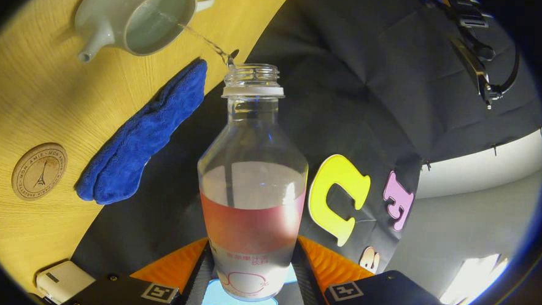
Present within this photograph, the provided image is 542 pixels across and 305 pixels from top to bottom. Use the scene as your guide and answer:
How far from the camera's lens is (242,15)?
0.328 metres

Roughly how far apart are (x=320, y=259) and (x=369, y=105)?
0.727 metres

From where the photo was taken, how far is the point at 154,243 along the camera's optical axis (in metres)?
0.380

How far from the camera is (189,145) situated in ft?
1.673

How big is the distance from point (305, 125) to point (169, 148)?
456mm

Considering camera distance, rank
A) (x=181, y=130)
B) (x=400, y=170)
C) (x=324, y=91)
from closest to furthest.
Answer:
(x=181, y=130) → (x=324, y=91) → (x=400, y=170)

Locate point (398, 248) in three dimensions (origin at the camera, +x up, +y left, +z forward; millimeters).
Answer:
(-646, -793, 842)

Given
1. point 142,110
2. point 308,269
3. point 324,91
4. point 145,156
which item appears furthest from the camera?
point 324,91

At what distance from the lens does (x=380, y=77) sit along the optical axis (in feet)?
2.070

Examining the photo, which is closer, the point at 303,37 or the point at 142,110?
the point at 142,110

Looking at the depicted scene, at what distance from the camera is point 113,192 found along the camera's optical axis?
0.282 meters

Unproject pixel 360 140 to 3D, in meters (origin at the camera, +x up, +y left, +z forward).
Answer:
(0.055, -0.357, 0.717)

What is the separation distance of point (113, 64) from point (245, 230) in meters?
0.237

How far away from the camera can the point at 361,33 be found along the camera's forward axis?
0.562 m

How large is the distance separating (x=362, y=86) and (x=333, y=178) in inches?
16.04

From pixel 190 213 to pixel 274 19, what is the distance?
0.753 metres

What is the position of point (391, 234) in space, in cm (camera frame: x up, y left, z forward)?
(-49.4, -66.9, 81.9)

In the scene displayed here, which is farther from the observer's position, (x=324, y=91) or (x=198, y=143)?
(x=324, y=91)

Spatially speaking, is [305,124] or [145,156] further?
[305,124]

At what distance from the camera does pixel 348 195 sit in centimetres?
70.9

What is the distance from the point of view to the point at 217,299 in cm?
38.4

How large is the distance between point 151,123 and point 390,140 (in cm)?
85.0

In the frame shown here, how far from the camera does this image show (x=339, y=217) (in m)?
0.656
